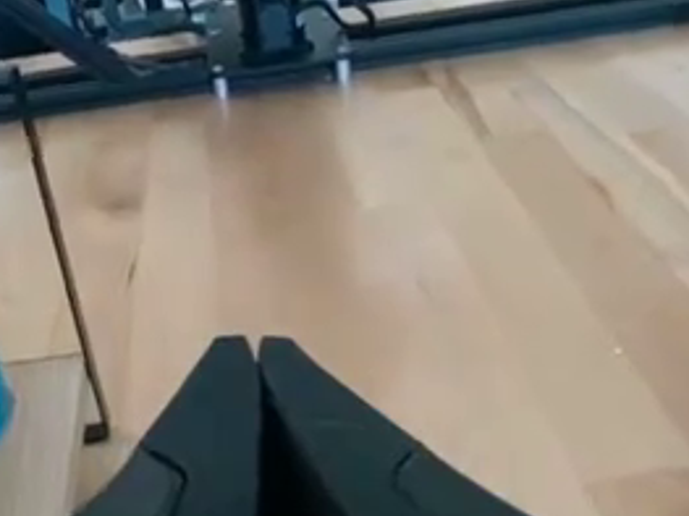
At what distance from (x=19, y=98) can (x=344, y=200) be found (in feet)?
1.07

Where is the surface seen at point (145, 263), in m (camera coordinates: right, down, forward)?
(-0.122, 0.003, 0.510)

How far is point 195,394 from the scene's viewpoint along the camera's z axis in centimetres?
8.8

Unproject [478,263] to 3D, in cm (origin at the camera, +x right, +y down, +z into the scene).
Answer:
(7.1, 0.3, 49.3)

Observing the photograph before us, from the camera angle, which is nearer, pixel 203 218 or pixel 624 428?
pixel 624 428

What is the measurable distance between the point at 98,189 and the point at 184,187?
0.07 metres

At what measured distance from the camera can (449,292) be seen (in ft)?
1.55

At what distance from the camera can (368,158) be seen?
0.61 m

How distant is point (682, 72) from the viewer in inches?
27.66

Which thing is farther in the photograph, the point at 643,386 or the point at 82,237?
the point at 82,237

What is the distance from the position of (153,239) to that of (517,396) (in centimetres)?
24.9

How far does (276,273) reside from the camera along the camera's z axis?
0.49m

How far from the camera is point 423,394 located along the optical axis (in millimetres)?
403

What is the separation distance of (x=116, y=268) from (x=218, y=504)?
46.2 centimetres

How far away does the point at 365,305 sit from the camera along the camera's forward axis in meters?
0.47

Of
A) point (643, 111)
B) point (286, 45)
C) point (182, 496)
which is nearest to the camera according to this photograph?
point (182, 496)

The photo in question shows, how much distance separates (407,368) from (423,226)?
0.13 meters

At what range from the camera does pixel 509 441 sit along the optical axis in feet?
1.24

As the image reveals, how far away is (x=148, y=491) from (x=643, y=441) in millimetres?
342

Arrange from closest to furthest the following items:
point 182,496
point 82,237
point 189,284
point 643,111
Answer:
point 182,496 → point 189,284 → point 82,237 → point 643,111

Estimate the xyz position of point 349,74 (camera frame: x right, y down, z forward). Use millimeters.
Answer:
(2, -160, 756)

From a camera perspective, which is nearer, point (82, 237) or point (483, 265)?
point (483, 265)

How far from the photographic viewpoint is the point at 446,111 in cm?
67.6
